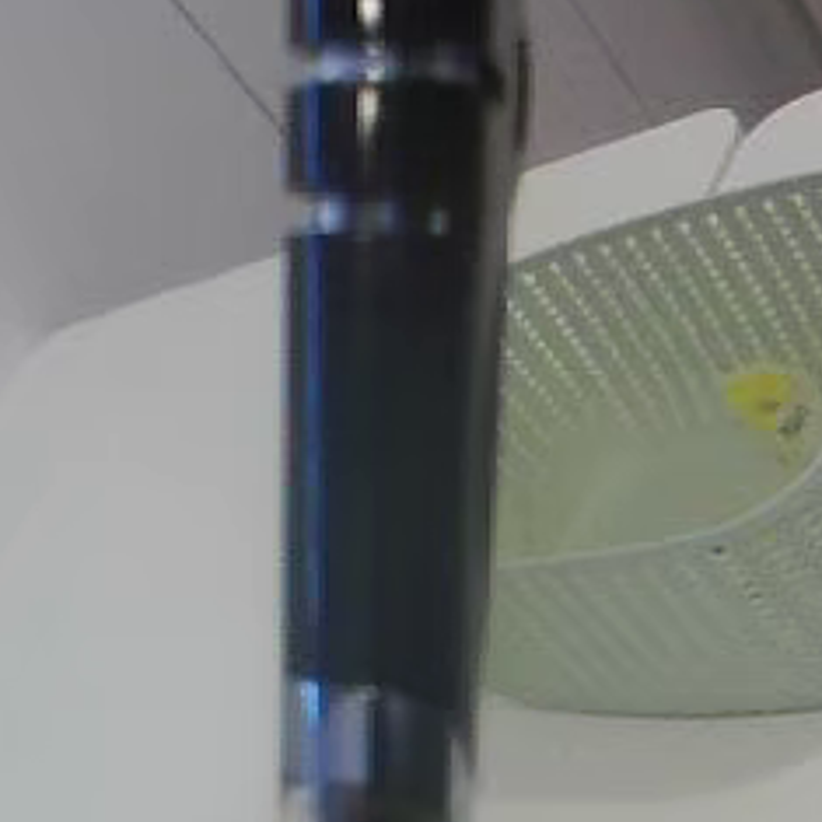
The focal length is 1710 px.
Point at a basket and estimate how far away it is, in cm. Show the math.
Location: (760, 428)
Edge pixels: (752, 190), (752, 711)
Apparent span = 711 - 190 = 521 px
True span: about 16.9 cm
Depth = focal length * true span / apparent span = 1710 * 16.9 / 521 = 55.5 cm
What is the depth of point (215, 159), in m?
1.315
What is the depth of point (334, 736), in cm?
8.6
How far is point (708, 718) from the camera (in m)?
0.538
